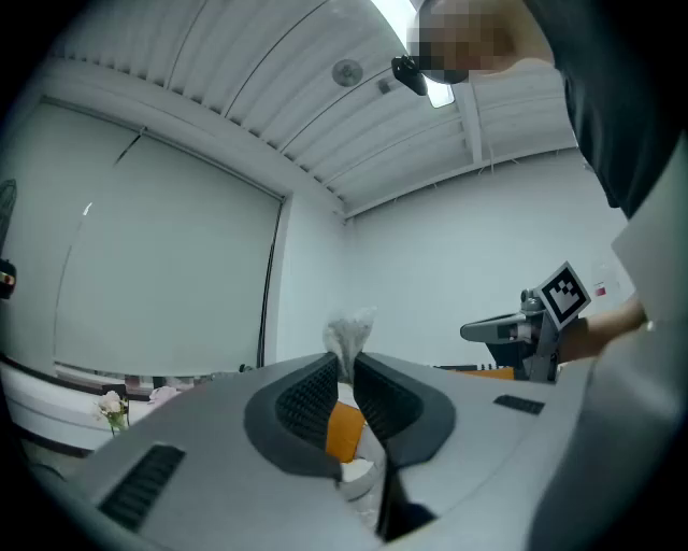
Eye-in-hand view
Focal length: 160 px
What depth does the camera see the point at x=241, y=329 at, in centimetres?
Estimated at 124.0 centimetres.

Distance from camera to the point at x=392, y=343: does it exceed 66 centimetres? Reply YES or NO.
YES

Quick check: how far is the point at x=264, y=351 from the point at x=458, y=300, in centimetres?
Best guess: 187.7 centimetres.

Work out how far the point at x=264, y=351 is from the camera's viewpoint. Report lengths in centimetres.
The camera is 133.6 centimetres from the point at x=264, y=351.

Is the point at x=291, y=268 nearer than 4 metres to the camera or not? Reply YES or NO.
YES

